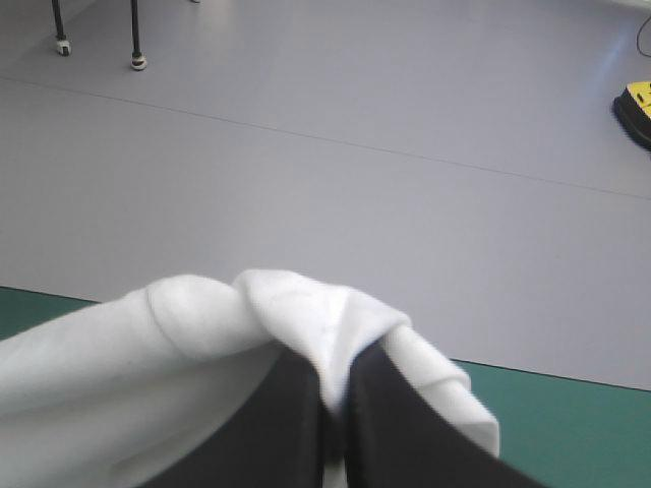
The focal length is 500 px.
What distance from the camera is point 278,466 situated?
64mm

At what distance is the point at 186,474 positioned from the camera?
6.2 cm

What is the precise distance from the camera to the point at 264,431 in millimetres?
73

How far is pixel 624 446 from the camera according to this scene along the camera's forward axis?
50.7 centimetres

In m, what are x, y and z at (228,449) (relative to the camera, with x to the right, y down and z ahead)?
(-0.013, 0.031, 0.068)

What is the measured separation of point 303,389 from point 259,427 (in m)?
0.013

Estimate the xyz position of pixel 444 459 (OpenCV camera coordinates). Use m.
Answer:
(0.015, 0.031, 0.065)

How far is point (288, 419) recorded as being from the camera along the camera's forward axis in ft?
0.251

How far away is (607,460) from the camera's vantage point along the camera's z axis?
0.493 metres

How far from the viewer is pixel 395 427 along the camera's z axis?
0.243ft

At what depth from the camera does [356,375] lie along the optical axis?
3.60 inches

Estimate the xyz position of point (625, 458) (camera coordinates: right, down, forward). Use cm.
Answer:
(29.6, 23.4, 49.8)

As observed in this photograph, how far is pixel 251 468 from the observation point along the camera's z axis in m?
0.063

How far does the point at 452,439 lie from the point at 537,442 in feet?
1.623
